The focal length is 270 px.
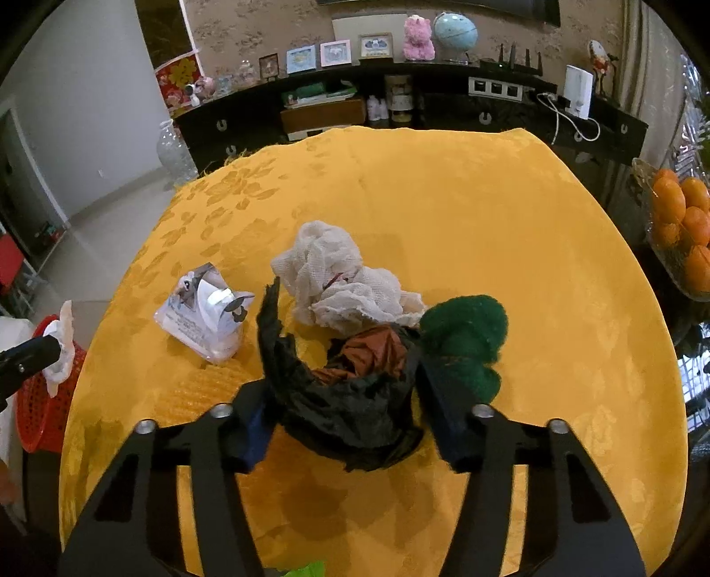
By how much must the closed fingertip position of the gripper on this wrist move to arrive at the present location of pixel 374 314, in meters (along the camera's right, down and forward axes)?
(0.009, -0.026, 0.005)

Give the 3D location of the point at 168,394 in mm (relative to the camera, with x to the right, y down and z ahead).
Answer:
(-122, 68, 142)

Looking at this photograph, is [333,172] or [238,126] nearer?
[333,172]

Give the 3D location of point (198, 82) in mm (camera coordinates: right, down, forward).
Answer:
(-720, -976, 837)

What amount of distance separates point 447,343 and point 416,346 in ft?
0.065

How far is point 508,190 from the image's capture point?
229 millimetres

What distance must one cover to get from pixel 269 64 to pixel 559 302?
4.117 feet

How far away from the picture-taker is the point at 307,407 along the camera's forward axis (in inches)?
3.25

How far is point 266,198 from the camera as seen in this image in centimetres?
27.1

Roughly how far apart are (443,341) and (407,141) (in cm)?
30.1

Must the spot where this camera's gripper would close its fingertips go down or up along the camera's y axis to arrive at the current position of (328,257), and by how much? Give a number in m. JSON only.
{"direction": "up", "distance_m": 0.055}

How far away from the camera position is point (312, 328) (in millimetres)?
164

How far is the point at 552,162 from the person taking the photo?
25.6 cm

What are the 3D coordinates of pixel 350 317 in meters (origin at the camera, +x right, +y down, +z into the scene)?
(-0.001, 0.013, 0.138)

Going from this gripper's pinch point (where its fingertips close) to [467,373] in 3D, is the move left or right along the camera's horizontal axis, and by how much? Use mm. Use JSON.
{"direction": "right", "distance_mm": 47}

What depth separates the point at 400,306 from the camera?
144mm

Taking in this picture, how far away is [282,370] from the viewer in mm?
85

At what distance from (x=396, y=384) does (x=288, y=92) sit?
1.236m

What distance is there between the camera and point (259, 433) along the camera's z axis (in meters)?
0.076

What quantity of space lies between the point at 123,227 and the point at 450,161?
72.29 inches

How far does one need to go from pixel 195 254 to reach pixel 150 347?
100 millimetres

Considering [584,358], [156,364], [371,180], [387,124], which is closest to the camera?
[584,358]

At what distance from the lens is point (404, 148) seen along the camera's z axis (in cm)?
30.8

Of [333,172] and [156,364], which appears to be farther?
[333,172]

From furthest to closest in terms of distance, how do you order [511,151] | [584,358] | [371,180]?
[511,151]
[371,180]
[584,358]

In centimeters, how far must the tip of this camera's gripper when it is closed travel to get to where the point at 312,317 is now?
4.3
